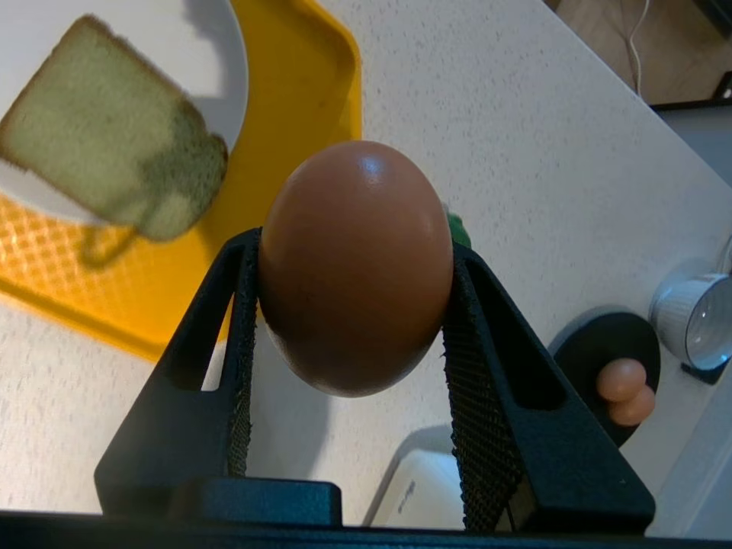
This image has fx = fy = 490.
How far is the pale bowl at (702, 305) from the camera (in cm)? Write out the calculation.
Physical span ≈ 11.2 cm
Edge pixels: (678, 359), (718, 273)
Span in pixels = √((718 − 678)² + (359 − 273)²) = 95 px
Distance = focal length × physical span ÷ span in pixels = 490 × 11.2 ÷ 95 = 57.8 cm
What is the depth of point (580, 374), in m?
0.583
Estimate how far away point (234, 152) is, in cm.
37.1
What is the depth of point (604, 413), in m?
0.603
